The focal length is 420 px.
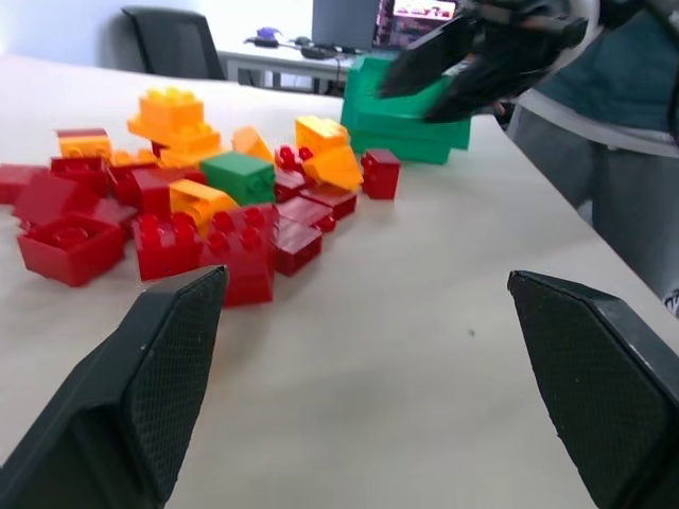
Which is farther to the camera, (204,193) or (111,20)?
(111,20)

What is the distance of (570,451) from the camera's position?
76mm

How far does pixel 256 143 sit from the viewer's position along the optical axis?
0.311 m

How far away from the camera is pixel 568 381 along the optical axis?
79 millimetres

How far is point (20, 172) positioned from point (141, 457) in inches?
11.70

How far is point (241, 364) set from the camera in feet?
0.577

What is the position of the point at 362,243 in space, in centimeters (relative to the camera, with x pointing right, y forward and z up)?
(1.5, 28.1, 0.9)

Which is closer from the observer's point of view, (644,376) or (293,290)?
(644,376)

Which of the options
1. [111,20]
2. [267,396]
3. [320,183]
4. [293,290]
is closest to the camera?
[267,396]

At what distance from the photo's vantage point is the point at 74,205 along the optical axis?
0.766ft

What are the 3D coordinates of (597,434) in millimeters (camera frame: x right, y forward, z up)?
(43, 70, -30)

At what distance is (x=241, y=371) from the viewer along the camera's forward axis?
0.565 ft

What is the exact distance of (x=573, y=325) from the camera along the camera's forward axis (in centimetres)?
7.7

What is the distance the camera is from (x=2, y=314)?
7.63 inches

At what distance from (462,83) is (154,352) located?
0.226m

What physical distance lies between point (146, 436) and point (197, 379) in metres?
0.020

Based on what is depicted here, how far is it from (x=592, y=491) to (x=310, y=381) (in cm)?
11.6

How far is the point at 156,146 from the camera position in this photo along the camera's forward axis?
1.021 ft

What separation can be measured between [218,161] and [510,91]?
0.593 feet

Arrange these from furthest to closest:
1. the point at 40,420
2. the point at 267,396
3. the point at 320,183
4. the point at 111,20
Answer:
the point at 111,20, the point at 320,183, the point at 267,396, the point at 40,420

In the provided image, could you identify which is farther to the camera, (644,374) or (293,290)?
(293,290)

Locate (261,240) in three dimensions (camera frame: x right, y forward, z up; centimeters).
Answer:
(-3.7, 19.8, 0.8)

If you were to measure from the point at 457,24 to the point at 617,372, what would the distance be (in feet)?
0.788
